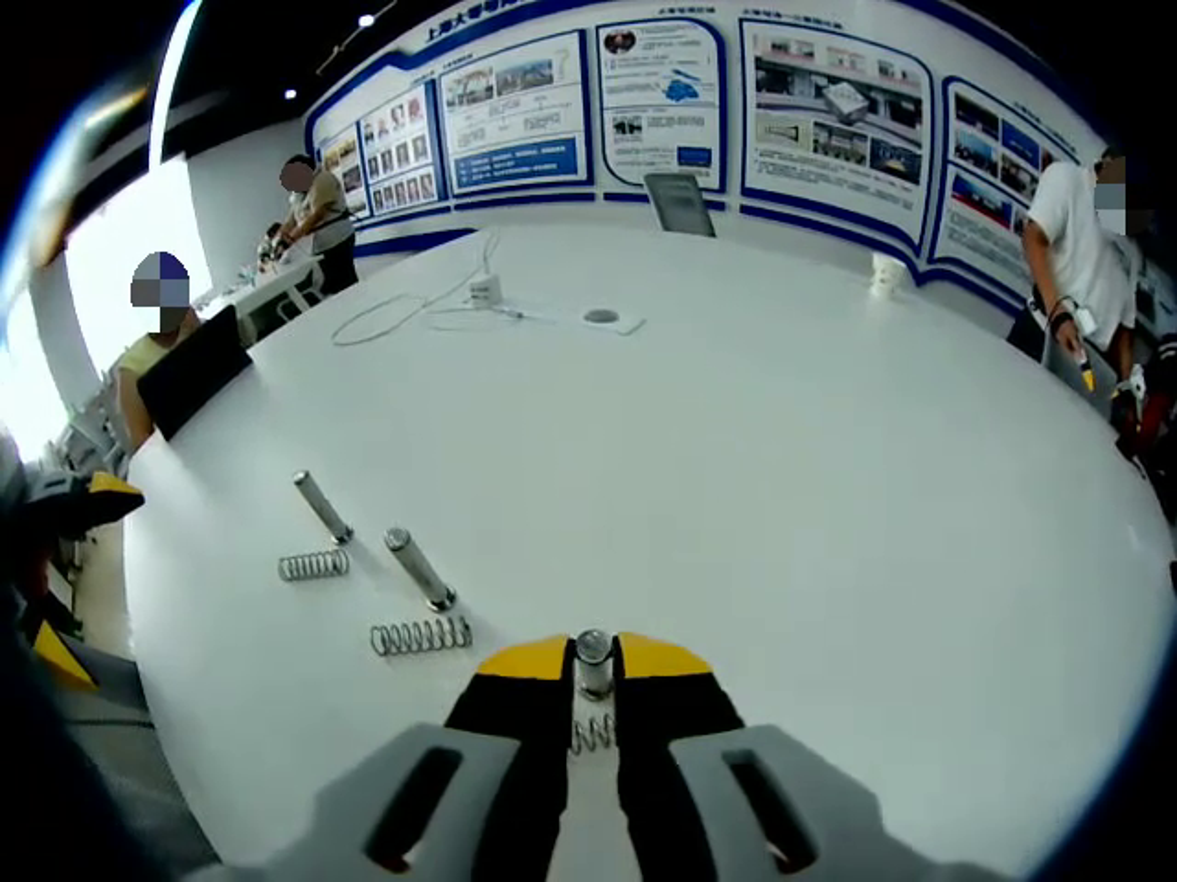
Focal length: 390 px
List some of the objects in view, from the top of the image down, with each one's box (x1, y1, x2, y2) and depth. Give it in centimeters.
white power adapter: [469, 272, 502, 309]; 45.2 cm
white rectangular device: [579, 309, 646, 336]; 42.1 cm
metal spring: [278, 549, 349, 582]; 19.4 cm
metal spring: [370, 616, 473, 658]; 16.5 cm
metal spring: [570, 713, 616, 755]; 12.7 cm

